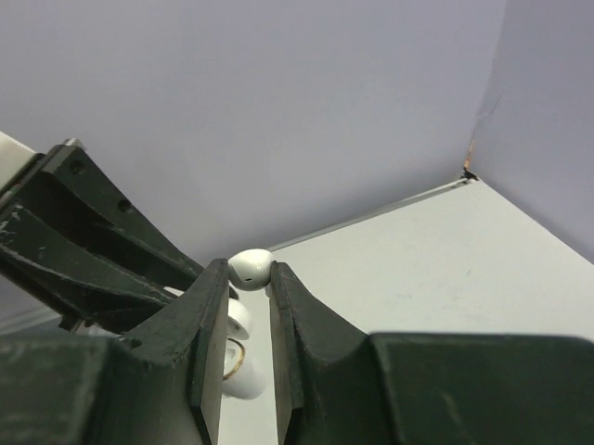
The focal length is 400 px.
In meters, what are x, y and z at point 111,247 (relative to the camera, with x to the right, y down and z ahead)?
(-0.105, 0.014, 0.220)

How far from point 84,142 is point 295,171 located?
0.359 metres

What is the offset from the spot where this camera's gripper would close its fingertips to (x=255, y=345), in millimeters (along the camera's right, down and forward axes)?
(-48, 176, 485)

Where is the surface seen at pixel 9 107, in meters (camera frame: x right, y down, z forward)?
(-0.367, -0.148, 0.477)

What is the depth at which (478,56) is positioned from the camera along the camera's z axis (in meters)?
0.757

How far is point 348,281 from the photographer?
2.352 feet

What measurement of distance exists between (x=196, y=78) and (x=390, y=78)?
337 mm

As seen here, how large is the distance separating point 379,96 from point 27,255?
2.132 ft

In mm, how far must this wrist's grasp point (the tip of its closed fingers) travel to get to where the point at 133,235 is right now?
95

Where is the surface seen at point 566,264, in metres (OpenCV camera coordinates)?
(0.452, 0.071, 0.720)

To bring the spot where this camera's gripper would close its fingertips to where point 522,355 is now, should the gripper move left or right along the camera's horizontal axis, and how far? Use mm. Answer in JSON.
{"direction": "right", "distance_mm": 36}

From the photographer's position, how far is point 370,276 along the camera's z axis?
0.722 meters

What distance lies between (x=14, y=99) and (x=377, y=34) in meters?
0.530

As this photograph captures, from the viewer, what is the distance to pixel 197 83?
566 mm

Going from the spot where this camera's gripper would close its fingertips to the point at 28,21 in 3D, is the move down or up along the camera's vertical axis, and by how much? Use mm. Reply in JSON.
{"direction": "up", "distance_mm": 252}

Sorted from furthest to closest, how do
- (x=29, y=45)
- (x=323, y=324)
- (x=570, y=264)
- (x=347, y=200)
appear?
(x=347, y=200) → (x=570, y=264) → (x=29, y=45) → (x=323, y=324)

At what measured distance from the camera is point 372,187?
0.860 m

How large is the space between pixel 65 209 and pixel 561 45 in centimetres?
74.4

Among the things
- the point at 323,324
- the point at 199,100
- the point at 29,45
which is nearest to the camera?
the point at 323,324

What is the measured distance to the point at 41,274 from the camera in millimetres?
194

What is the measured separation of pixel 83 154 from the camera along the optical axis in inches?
7.94

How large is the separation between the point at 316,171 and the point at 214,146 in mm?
211

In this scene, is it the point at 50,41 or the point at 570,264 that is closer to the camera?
the point at 50,41

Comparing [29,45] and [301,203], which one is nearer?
[29,45]

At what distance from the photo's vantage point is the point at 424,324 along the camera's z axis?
0.646 metres

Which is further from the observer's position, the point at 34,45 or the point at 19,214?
the point at 34,45

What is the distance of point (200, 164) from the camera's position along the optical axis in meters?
0.651
